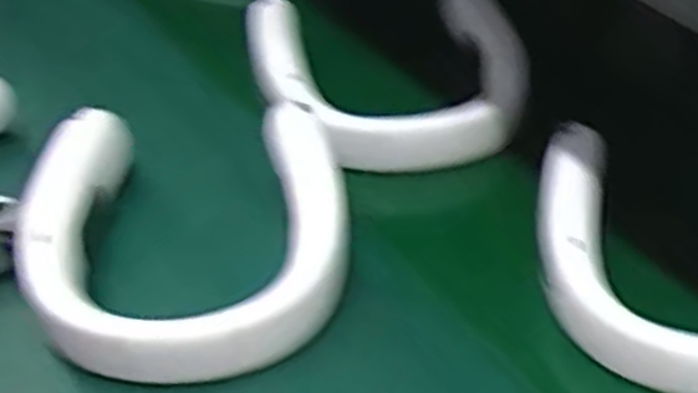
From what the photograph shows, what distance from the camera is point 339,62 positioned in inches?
31.67

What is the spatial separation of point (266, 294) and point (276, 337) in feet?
0.082

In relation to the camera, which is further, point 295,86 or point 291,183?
point 295,86

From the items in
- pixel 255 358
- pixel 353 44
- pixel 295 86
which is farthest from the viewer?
pixel 353 44

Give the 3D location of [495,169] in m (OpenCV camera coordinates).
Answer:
(0.112, -0.020, 0.695)

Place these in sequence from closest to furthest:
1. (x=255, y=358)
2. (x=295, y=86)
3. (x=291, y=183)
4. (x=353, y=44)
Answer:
(x=255, y=358)
(x=291, y=183)
(x=295, y=86)
(x=353, y=44)

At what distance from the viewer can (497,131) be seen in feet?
2.213

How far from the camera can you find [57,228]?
1.777 ft

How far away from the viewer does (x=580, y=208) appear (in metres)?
0.566

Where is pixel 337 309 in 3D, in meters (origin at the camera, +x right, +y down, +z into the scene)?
(-0.006, 0.066, 0.543)

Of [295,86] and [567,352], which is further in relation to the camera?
[295,86]

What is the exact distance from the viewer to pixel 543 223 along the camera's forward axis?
1.852 feet

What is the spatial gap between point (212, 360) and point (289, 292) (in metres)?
0.054

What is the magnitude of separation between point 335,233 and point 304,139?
80 mm

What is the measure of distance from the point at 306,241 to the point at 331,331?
0.178 feet

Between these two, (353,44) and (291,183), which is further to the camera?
(353,44)

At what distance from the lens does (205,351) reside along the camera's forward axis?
0.502 metres

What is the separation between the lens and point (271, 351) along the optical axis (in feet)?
1.696

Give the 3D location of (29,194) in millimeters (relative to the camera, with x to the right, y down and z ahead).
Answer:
(-183, -1, 560)

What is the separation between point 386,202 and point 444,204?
47mm

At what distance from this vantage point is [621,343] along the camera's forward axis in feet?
1.664

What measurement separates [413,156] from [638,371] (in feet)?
0.780

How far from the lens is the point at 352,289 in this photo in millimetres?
553
